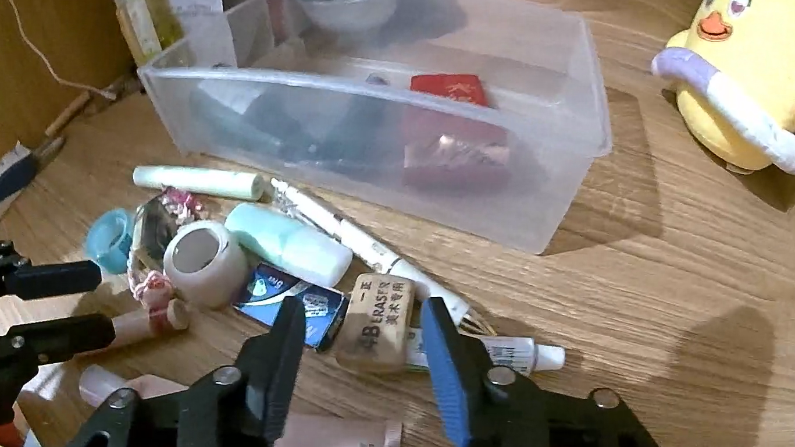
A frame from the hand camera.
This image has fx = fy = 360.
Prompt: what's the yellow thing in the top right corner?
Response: A plush duck toy

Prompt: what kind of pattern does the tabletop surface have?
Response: Wood grain

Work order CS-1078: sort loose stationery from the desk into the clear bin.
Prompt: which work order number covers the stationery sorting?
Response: The stationery sorting is under work order CS-1078.

Prompt: Test: the tan eraser at (x=377, y=321) width greater than 10 millimeters? (yes/no)
Response: Yes

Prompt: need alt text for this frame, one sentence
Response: Black robot gripper fingers reach toward small stationery items scattered on a wooden table in front of a clear plastic bin.

